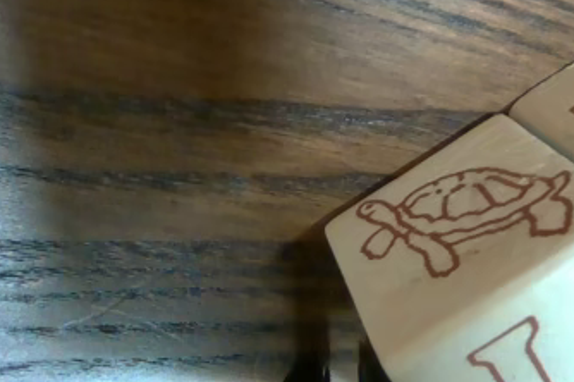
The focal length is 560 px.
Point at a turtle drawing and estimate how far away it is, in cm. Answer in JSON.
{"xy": [478, 200], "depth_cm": 7.1}
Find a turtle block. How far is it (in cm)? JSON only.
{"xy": [494, 252], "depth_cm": 6.4}
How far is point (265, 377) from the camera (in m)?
0.10
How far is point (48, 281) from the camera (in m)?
0.08
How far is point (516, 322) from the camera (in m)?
0.06
